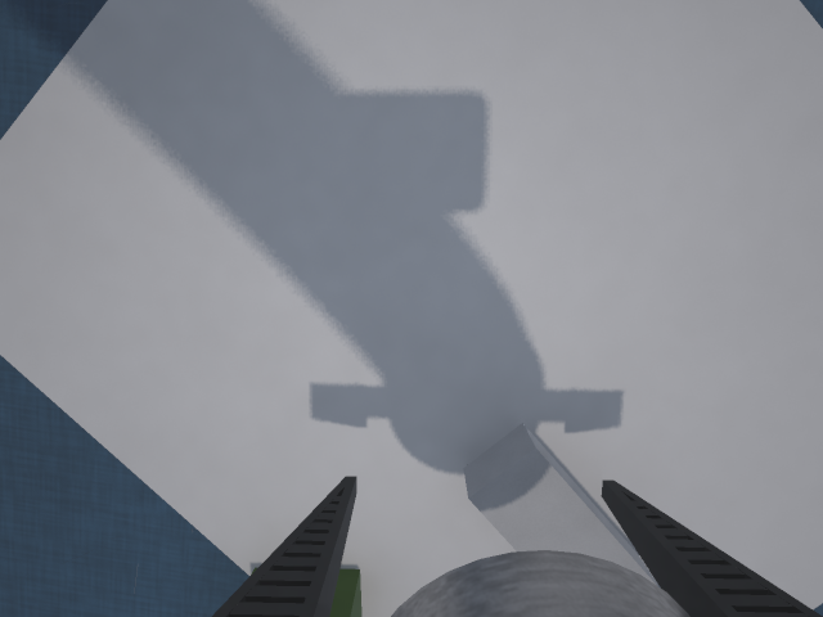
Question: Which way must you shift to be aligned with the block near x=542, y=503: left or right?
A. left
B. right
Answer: B

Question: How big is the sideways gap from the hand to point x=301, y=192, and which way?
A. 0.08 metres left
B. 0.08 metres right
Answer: A

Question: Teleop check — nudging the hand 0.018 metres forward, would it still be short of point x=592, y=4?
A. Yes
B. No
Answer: A

